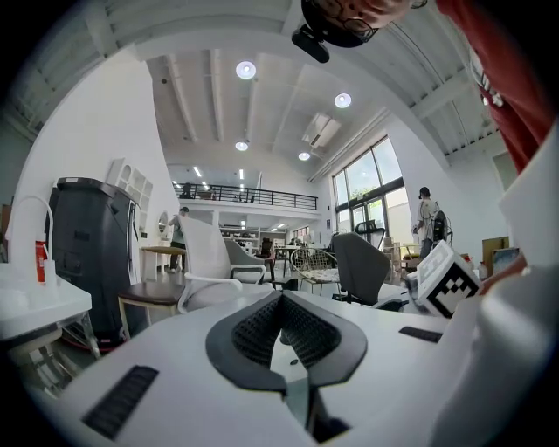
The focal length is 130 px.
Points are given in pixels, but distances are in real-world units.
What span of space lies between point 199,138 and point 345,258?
6.851 meters

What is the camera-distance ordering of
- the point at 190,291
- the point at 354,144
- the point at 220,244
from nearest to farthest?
1. the point at 190,291
2. the point at 220,244
3. the point at 354,144

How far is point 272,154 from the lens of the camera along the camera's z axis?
5.714 meters

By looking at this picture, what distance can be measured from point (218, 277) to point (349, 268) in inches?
33.13

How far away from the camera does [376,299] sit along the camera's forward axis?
0.558 m

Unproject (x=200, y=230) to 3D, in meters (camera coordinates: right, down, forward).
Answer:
(-0.488, 0.036, 0.759)

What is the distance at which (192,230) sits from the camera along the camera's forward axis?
67.7 centimetres

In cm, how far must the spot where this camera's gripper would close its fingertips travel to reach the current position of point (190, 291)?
69.1

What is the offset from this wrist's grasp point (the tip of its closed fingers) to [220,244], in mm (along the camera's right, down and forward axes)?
(-459, 102, 868)

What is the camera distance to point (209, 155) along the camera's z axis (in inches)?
194.31

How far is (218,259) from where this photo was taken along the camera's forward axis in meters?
0.869

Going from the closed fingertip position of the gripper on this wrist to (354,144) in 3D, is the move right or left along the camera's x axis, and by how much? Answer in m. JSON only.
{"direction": "right", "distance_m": 2.749}

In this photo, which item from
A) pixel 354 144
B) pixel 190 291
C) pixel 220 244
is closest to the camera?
pixel 190 291

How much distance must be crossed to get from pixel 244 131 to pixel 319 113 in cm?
301.9

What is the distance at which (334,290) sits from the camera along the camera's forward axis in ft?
3.777

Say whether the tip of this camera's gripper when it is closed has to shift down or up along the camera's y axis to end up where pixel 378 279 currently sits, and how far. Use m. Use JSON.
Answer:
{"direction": "down", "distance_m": 0.237}

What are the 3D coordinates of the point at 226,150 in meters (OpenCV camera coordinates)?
(-2.243, -3.231, 5.102)

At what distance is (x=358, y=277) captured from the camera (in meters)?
0.679

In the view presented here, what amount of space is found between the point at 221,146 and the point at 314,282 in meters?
6.240

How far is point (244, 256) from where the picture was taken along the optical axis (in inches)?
41.15

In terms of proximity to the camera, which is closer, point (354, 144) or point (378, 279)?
point (378, 279)

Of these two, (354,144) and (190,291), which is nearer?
(190,291)

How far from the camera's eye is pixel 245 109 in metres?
3.798

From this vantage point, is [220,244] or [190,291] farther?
[220,244]

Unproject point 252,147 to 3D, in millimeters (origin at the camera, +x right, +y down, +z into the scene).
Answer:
(-1134, -3455, 5399)

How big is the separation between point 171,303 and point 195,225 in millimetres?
459

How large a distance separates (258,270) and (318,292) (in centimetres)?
61.5
